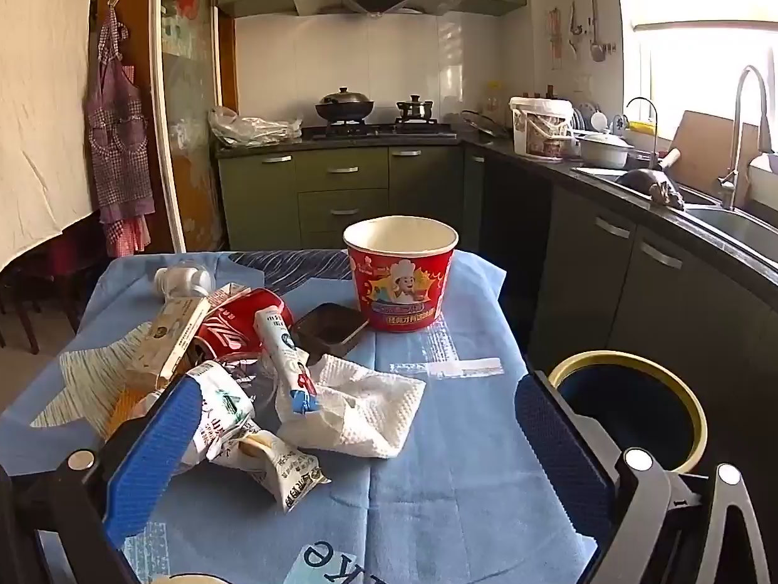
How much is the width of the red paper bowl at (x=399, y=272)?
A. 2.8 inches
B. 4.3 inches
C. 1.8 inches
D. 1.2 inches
B

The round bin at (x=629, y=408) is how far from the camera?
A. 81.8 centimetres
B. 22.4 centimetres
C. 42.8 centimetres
C

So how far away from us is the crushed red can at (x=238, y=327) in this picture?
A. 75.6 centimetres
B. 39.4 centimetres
B

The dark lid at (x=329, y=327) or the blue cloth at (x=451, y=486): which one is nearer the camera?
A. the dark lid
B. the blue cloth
B

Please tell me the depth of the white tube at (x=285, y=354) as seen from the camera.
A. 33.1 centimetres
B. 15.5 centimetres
A

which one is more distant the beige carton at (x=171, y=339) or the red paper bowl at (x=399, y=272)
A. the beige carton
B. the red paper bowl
B

